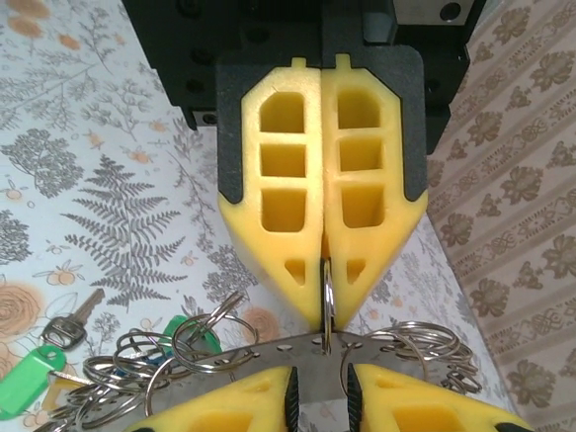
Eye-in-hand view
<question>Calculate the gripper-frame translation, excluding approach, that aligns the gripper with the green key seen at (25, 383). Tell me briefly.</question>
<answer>About 183 millimeters to the left and 111 millimeters down.</answer>
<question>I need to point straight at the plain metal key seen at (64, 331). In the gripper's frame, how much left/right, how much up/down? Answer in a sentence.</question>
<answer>The alignment correction needed for the plain metal key seen at (64, 331) in the gripper frame is 178 millimeters to the left and 102 millimeters down.</answer>
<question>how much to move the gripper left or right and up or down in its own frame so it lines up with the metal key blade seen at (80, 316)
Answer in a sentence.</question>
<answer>Aligning the claw with the metal key blade seen at (80, 316) in the gripper's own frame takes 175 millimeters to the left and 100 millimeters down.</answer>
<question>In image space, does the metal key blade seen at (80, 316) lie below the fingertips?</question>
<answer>No.</answer>
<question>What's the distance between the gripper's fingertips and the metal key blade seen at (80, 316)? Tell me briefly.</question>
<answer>Looks like 257 millimeters.</answer>
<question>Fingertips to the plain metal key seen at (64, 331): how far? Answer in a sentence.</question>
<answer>That's about 252 millimeters.</answer>
